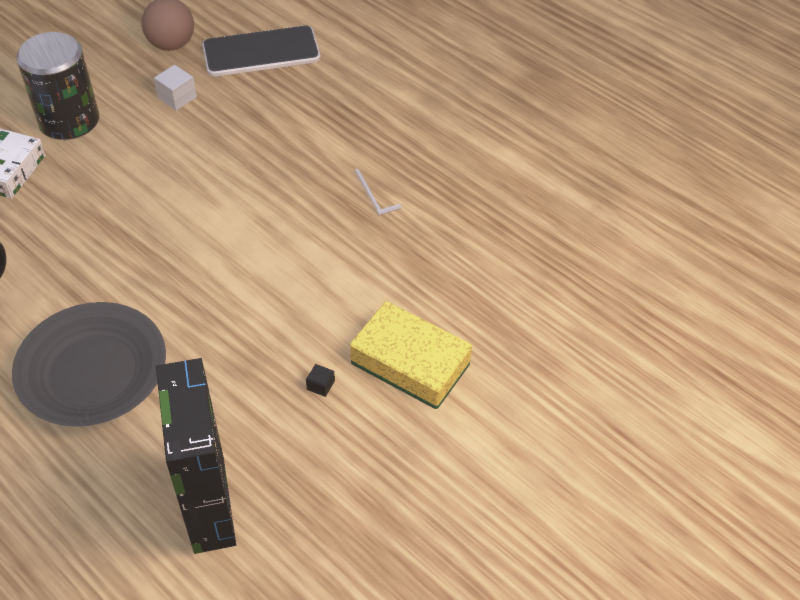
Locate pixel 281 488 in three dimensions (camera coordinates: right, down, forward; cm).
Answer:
(-11.2, 17.9, 103.4)

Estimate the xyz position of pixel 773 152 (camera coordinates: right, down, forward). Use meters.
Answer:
(0.454, -0.179, 1.327)

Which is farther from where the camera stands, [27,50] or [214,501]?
[27,50]

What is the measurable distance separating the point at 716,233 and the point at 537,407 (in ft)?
1.06

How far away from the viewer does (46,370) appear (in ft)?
3.63

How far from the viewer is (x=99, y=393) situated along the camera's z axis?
42.99 inches

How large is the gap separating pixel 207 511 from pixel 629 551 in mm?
384

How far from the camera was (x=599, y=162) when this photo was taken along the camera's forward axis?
131.1 cm

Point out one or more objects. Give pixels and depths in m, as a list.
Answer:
- phone (260, 50): 1.417 m
- plate (88, 364): 1.113 m

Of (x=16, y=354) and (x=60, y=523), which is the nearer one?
(x=60, y=523)

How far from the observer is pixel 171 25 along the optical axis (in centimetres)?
137.7

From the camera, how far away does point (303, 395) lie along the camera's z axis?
43.28 inches

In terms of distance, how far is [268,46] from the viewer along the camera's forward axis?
55.98 inches

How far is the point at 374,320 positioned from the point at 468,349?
0.331 ft

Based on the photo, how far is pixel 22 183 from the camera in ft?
4.17

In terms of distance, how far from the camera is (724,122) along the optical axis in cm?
135.8

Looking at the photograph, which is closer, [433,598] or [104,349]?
[433,598]

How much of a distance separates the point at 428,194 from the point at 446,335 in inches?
9.16
